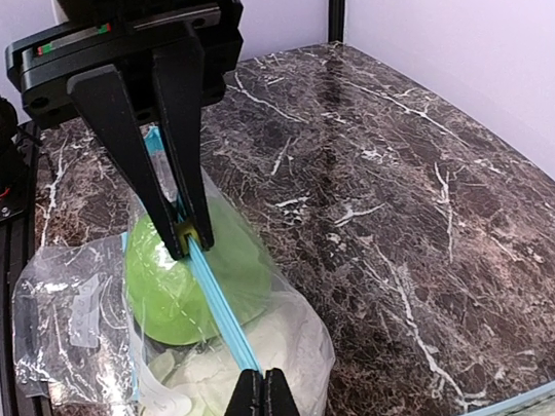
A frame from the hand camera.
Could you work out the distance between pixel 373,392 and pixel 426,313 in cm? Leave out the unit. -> 9.4
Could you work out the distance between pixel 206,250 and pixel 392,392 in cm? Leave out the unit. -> 22.2
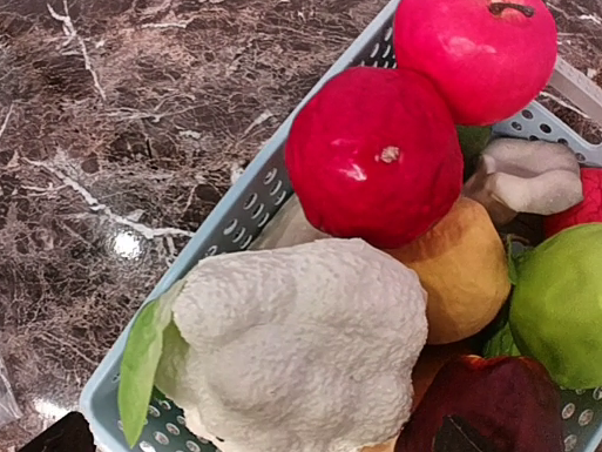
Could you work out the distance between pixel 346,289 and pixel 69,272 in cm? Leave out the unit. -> 22.0
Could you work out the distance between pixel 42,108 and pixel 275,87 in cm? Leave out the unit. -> 20.1
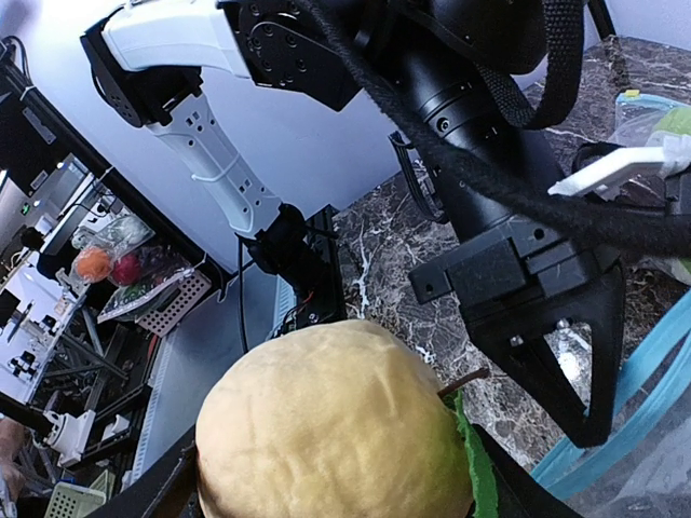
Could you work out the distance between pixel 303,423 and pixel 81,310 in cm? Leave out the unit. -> 394.7
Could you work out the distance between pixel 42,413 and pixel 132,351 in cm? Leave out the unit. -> 304.0
